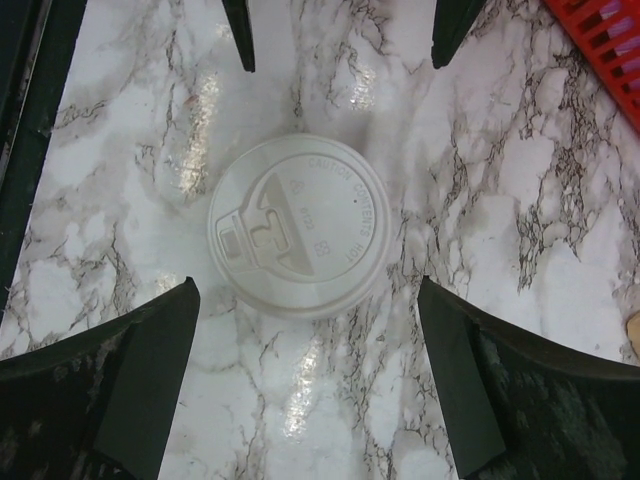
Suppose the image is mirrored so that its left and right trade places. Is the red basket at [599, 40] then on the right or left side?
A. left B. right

A. left

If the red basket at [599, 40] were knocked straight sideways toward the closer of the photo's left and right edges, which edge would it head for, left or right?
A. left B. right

B. right

